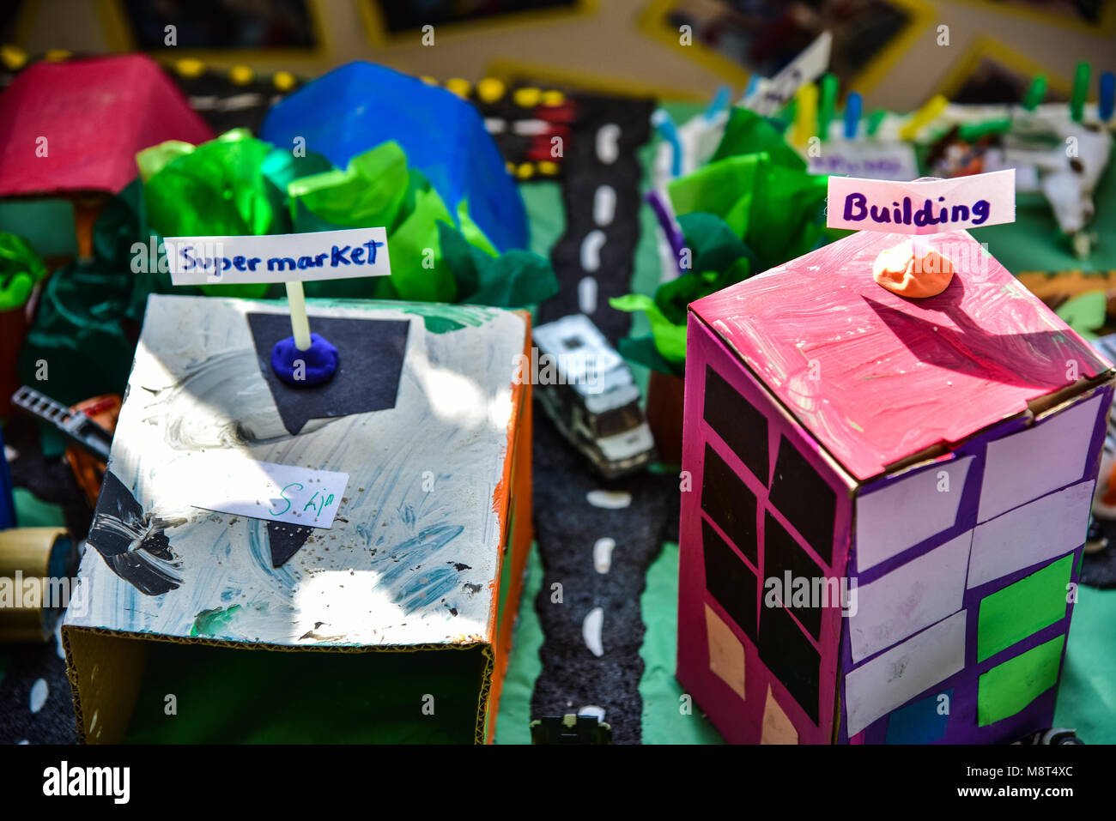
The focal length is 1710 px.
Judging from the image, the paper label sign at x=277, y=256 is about 93 mm long.
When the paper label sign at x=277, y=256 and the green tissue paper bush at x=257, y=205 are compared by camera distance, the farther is the green tissue paper bush.
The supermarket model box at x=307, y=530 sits 700 mm from the camera.
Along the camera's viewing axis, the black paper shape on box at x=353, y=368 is 756 mm out.
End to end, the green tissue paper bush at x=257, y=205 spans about 244 mm.
